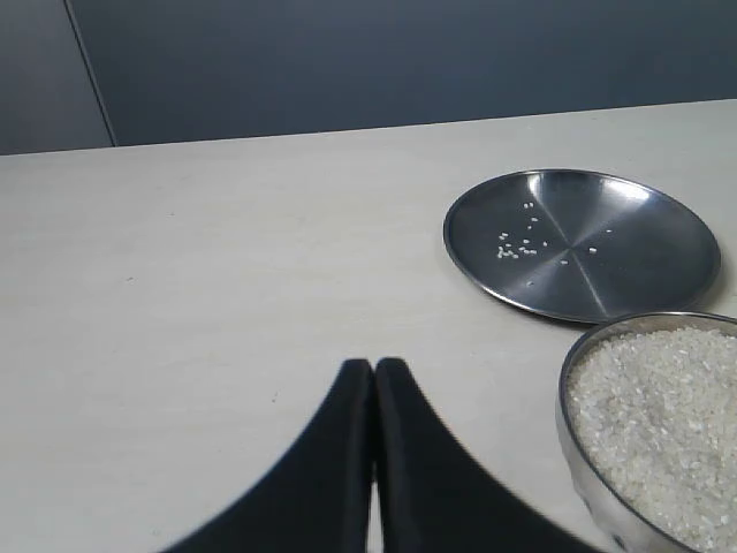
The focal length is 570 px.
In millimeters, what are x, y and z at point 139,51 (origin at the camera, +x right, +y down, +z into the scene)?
(-314, -275, 791)

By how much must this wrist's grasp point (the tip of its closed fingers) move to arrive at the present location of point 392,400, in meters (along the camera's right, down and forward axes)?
(0.003, -0.007, -0.024)

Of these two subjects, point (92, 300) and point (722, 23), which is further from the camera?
point (722, 23)

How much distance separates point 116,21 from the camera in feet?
2.520

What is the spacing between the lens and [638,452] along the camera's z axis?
9.38 inches

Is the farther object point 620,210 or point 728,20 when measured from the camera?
point 728,20

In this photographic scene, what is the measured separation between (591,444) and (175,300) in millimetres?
302

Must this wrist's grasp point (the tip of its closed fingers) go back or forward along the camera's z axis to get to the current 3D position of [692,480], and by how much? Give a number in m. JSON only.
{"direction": "forward", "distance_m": 0.107}

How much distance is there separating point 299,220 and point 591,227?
0.814 feet

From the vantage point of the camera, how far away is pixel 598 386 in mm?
266

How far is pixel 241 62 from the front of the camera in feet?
2.651

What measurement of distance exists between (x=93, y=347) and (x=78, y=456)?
0.089 metres

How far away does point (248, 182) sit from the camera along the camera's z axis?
56.9 cm

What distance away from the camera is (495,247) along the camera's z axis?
0.455m

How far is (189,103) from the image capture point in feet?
2.742

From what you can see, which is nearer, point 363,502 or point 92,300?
point 363,502

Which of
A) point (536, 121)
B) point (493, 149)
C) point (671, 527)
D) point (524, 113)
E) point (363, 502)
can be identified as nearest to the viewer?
point (363, 502)

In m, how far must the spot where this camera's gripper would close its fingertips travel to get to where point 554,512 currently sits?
0.206

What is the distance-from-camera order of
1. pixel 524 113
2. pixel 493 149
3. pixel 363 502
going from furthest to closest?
pixel 524 113, pixel 493 149, pixel 363 502

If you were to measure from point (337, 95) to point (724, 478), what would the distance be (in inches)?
28.25

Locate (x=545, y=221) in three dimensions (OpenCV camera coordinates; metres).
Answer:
(0.151, -0.024, 0.481)

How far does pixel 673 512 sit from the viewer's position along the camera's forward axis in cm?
21.6

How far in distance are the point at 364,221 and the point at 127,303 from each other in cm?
20.3

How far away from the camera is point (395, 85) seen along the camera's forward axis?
0.841 metres

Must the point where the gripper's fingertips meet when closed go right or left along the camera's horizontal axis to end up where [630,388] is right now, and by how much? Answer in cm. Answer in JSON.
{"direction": "right", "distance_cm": 12.2}

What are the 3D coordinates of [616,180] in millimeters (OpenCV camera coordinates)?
(222, -62, 506)

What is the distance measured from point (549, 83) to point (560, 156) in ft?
1.034
